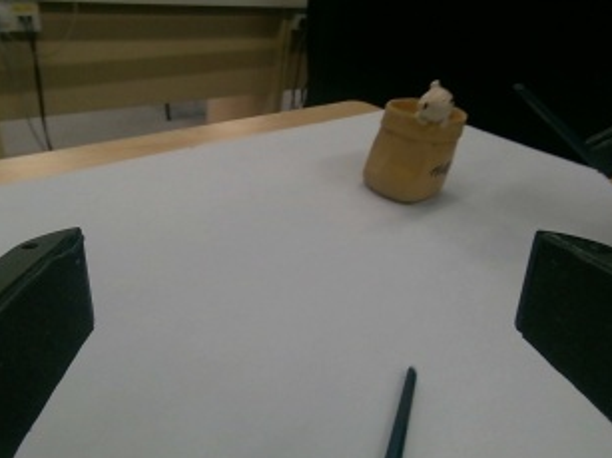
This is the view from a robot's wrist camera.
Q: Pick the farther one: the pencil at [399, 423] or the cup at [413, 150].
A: the cup
